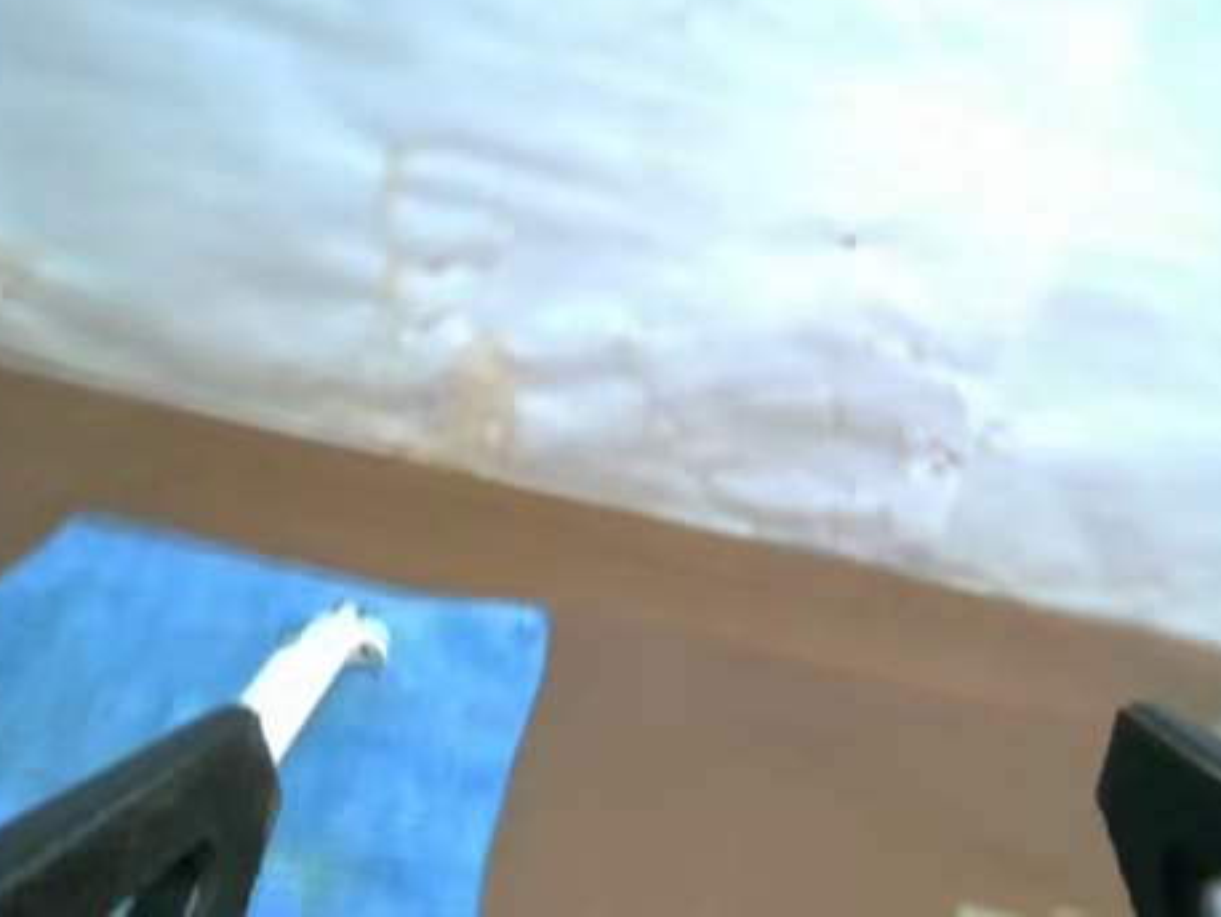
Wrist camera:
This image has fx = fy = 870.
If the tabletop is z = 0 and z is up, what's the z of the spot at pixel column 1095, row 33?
~41.8 cm
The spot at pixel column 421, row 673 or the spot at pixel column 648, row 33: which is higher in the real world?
The spot at pixel column 648, row 33
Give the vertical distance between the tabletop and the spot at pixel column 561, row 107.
~28.5 cm
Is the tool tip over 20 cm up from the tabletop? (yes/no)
Yes
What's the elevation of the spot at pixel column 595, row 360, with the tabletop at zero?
~11.3 cm
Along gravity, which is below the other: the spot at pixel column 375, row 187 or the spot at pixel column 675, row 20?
The spot at pixel column 375, row 187
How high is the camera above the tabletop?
~34.9 cm
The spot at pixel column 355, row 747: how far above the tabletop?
~0.0 cm
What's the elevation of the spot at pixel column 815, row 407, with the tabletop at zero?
~11.9 cm
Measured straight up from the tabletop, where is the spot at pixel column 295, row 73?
~26.3 cm
